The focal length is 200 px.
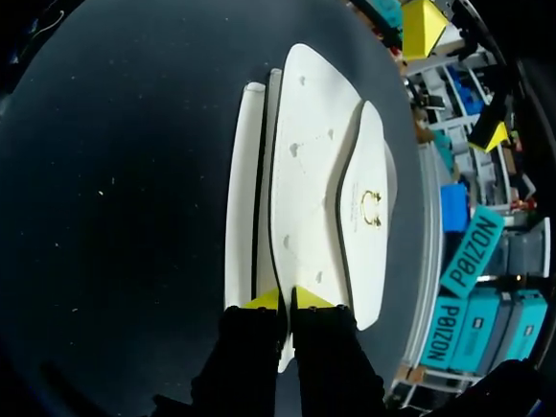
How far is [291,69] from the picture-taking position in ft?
0.364

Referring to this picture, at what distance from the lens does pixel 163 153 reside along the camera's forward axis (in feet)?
0.354

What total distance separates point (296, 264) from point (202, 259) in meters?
0.058

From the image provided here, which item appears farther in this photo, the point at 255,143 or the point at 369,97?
the point at 369,97

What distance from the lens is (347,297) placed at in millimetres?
134

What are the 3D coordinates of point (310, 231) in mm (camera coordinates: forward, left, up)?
(113, -18, -13)

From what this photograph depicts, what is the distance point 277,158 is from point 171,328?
0.121m

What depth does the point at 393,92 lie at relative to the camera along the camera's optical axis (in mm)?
368

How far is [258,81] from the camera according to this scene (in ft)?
0.496

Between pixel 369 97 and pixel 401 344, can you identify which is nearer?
pixel 369 97

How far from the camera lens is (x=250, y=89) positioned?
14.5cm

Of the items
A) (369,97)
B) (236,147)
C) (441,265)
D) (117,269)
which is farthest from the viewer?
(441,265)

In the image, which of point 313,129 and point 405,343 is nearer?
point 313,129

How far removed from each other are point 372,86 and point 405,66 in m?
3.358

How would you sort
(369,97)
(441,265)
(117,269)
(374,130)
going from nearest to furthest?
(117,269)
(374,130)
(369,97)
(441,265)

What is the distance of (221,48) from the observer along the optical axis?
13.1 centimetres

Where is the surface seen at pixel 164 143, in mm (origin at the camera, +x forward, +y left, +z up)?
(108, 71, 41)

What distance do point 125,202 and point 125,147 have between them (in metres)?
0.034

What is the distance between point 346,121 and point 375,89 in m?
0.248

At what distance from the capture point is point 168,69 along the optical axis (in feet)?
0.349

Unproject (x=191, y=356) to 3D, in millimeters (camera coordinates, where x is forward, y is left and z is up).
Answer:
(102, 61, -100)

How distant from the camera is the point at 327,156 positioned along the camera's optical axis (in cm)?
12.6

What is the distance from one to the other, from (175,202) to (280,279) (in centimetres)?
7.5
